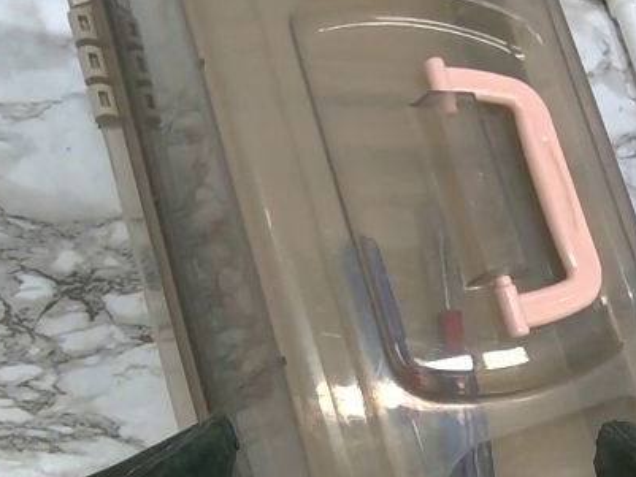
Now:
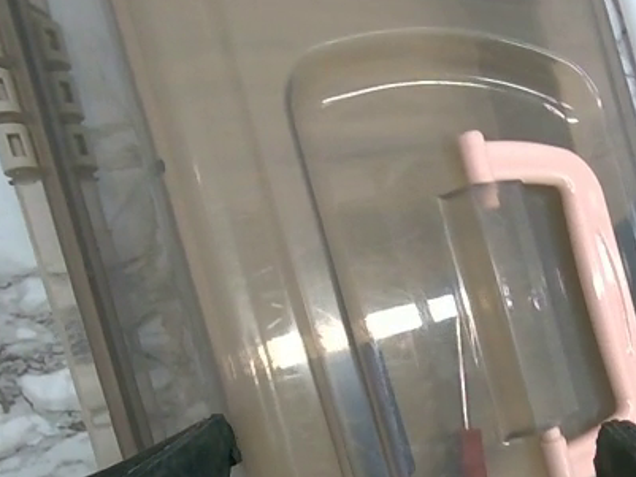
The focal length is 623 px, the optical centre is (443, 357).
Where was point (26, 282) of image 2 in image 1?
[114, 224]
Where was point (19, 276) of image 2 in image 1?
[110, 219]
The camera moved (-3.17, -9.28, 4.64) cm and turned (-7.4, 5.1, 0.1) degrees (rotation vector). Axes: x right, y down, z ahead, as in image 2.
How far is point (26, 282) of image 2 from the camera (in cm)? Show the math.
Same point in image 1: (114, 224)
Lens distortion: too large to triangulate
Depth ~ 30.1 cm
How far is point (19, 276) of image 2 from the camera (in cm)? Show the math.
Same point in image 1: (110, 219)
Lens distortion: small
Without the rotation = (110, 219) rotated by (7.4, -5.1, -0.1) degrees = (19, 122)
Parallax in y = 122 - 276 = -154 px
Pixels from centre = 122 - 357 = -235 px
Depth = (focal length * move down - pixels from centre * move ahead) / parallax = (623 * (-9.28) - (-235) * 4.64) / (-154) = (-5781.44 - (-1090.4)) / (-154) = -4691.04 / (-154) = 30.5 cm
